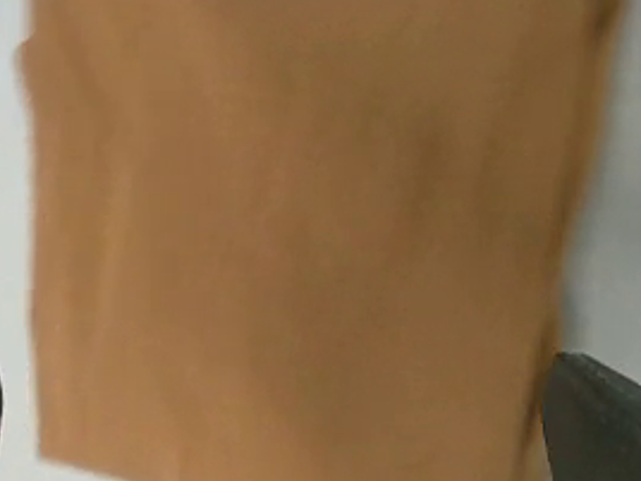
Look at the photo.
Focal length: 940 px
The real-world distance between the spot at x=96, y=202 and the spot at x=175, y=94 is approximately 0.056 meters.
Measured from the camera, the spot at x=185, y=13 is 0.316 meters away.
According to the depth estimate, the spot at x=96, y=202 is 0.347 meters from the camera.
